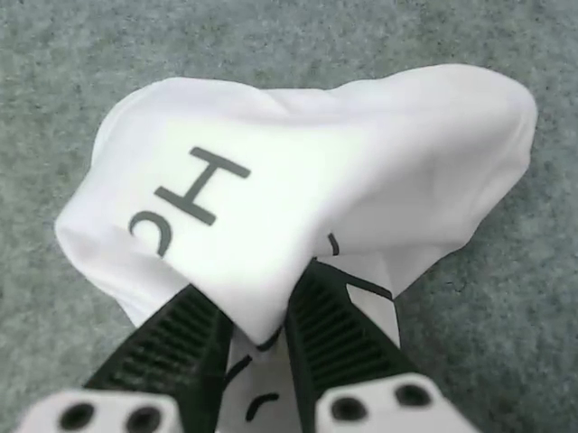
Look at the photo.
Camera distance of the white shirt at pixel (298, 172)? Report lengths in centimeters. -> Its depth is about 11.2 cm.
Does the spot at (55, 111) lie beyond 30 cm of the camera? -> nope
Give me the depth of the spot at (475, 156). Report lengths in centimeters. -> Its depth is about 12.8 cm.
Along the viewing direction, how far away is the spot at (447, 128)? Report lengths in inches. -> Close to 4.7 in.
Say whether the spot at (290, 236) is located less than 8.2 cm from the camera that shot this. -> nope
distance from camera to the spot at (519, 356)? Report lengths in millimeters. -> 144 mm.
